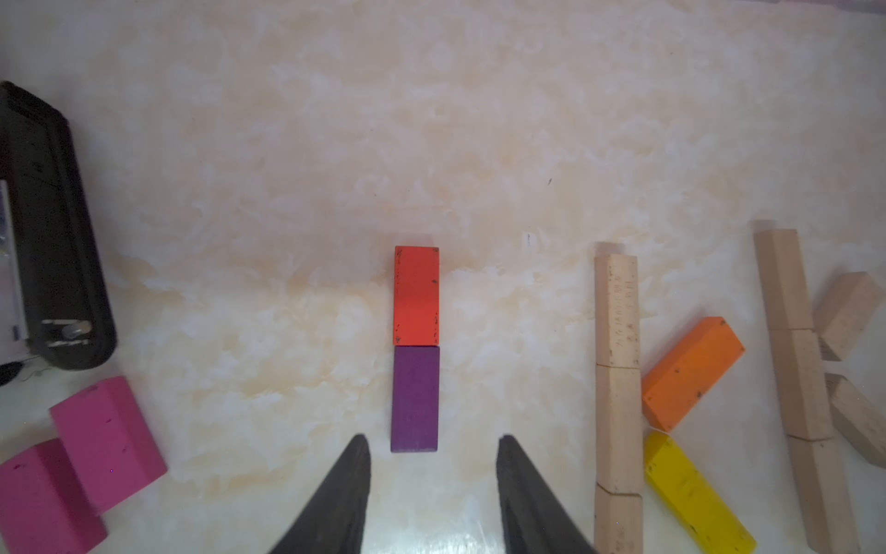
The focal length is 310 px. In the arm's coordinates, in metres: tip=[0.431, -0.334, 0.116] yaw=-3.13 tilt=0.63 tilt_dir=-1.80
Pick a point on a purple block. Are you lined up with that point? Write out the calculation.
Purple block: pixel (416, 360)
Where the gripper would land if lowered vertically: (406, 385)
Gap right in the picture ~ 0.006 m
Gap up in the picture ~ 0.015 m
Picture right, in the arm's axes = (cos(yaw), sin(yaw)) = (cos(-3.13), sin(-3.13)) = (-1.000, -0.012)
Picture up, in the arm's axes = (-sin(yaw), cos(yaw)) = (0.012, -1.000)
Move = gap right * picture right + gap up * picture up = 0.006 * (-1.000, -0.012) + 0.015 * (0.012, -1.000) = (-0.006, -0.015) m
Goal = tip + move = (0.431, -0.334) + (-0.006, -0.015) = (0.425, -0.349) m
Length of the move = sqrt((-0.006)**2 + (-0.015)**2) = 0.016 m
Lined up (within 0.02 m)? 0.016 < 0.02, so yes
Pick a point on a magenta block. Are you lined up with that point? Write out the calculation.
Magenta block: pixel (109, 443)
Where the gripper would land if lowered vertically: (406, 385)
Gap right in the picture ~ -0.161 m
Gap up in the picture ~ -0.022 m
Picture right, in the arm's axes = (cos(yaw), sin(yaw)) = (cos(-3.13), sin(-3.13)) = (-1.000, -0.012)
Picture up, in the arm's axes = (-sin(yaw), cos(yaw)) = (0.012, -1.000)
Move = gap right * picture right + gap up * picture up = -0.161 * (-1.000, -0.012) + (-0.022) * (0.012, -1.000) = (0.161, 0.024) m
Goal = tip + move = (0.431, -0.334) + (0.161, 0.024) = (0.592, -0.310) m
Length of the move = sqrt(0.161**2 + 0.024**2) = 0.163 m
Lined up (within 0.02 m)? 0.163 >= 0.02, so no
